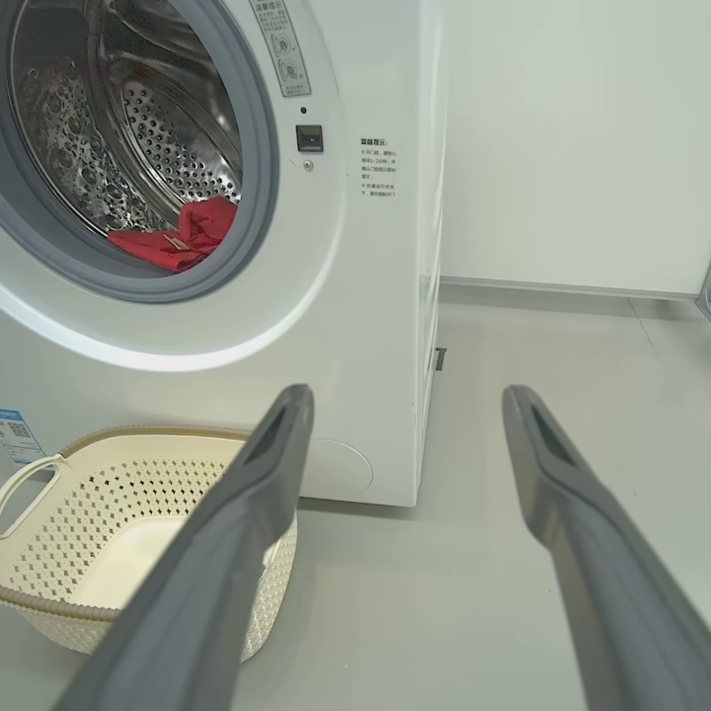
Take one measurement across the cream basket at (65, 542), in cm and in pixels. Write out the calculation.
Actual size ≈ 21.1 cm
Edges: (17, 609), (151, 427)
Apparent size = √((151 − 17)² + (609 − 427)²) = 226 px
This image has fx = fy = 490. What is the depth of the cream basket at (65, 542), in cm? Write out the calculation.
Depth = focal length × actual size ÷ apparent size = 490 × 21.1 ÷ 226 = 45.7 cm
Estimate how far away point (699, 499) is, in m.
0.626
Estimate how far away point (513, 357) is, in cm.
89.4
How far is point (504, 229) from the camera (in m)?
0.950
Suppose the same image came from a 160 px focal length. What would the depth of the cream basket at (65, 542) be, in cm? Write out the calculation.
Depth = focal length × actual size ÷ apparent size = 160 × 21.1 ÷ 226 = 14.9 cm
